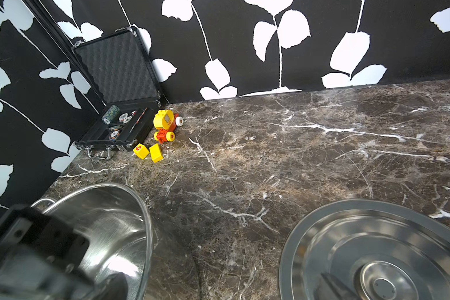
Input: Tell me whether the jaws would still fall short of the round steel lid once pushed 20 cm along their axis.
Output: No
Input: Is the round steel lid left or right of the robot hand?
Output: Right
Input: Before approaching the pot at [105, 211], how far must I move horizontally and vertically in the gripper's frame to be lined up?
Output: 17.8 cm to the left, then 10.2 cm down
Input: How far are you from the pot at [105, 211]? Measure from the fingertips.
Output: 27.3 cm
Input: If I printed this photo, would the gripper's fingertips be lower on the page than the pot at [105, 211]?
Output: Yes
